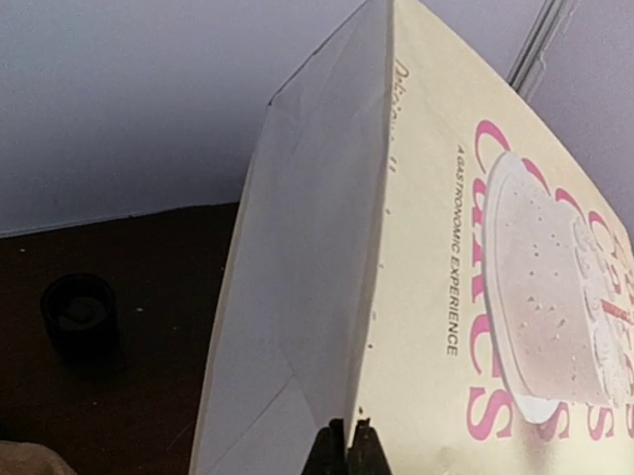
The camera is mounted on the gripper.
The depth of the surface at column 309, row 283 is 0.114 m.
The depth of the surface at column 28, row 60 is 0.400 m.
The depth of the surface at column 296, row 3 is 0.517 m.
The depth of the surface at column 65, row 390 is 0.409 m.
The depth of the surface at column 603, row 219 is 0.211 m.
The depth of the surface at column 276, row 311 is 0.120 m.
